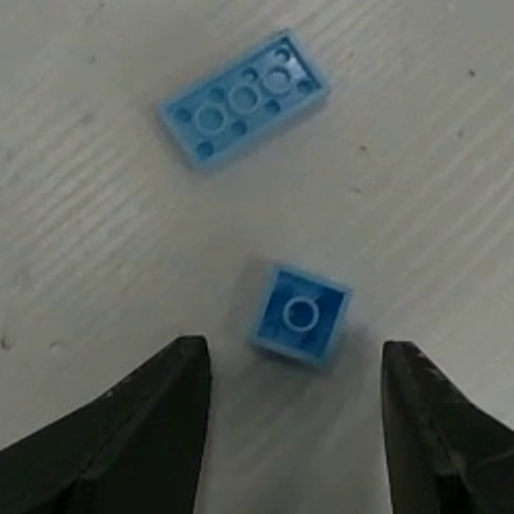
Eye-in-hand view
[request] What is the maximum extent of the small blue brick @ (x=255, y=95)? No need to be exact. Reply in plain English.
[reply] It's 0.03 m long.
[request] Would the small pale blue lego @ (x=301, y=319) go between two walls 0.04 m apart? Answer yes or no.
[reply] Yes
